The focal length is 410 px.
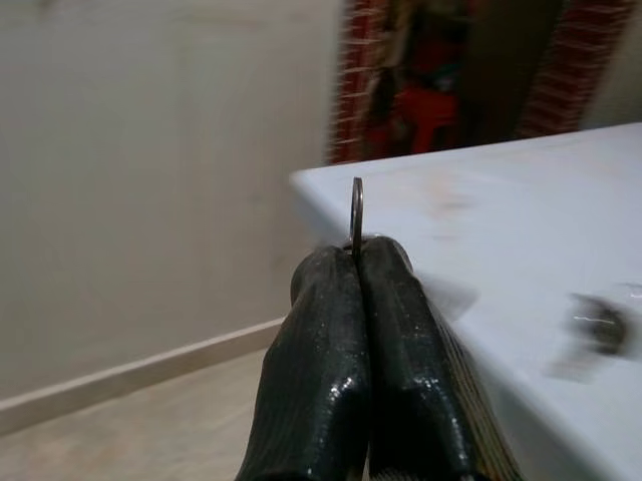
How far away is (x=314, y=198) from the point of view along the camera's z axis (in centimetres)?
37.0

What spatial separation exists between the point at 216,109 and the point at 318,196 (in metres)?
0.471

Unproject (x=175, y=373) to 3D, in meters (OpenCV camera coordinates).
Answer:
(-0.351, 0.338, 0.976)

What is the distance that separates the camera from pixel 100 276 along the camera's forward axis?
78.5 centimetres

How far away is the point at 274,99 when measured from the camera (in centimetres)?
78.2

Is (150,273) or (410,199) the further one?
(150,273)

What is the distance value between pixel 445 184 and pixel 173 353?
781mm

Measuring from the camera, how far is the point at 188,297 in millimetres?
889

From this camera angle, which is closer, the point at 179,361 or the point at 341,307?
the point at 341,307

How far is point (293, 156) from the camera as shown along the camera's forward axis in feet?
2.752

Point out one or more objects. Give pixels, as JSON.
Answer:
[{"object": "thin metal key ring", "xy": [356, 212]}]

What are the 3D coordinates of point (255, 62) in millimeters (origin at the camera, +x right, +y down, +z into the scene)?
(-121, -321, 756)

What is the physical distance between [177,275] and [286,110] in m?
0.407

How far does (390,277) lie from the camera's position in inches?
3.00

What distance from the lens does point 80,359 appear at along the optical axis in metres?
0.852

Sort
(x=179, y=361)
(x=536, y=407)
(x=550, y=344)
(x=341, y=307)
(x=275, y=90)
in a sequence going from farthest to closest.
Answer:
1. (x=179, y=361)
2. (x=275, y=90)
3. (x=550, y=344)
4. (x=536, y=407)
5. (x=341, y=307)

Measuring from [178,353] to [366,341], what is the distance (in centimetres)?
98.7

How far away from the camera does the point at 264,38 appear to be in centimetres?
75.1
